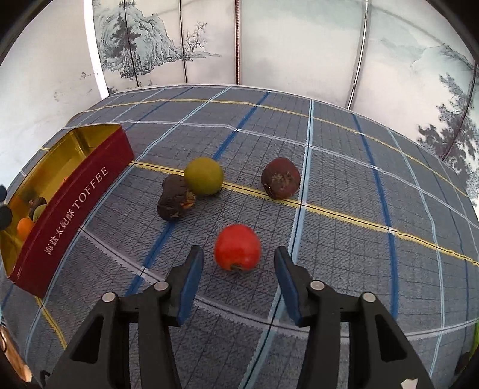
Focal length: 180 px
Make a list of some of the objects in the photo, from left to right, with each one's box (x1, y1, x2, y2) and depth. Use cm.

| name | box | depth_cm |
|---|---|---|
| dark brown lumpy object | [157, 174, 196, 221] | 13.1 |
| green round fruit | [184, 157, 224, 196] | 15.1 |
| red tomato | [214, 224, 261, 270] | 11.1 |
| dark brown lumpy object | [261, 157, 301, 200] | 15.6 |

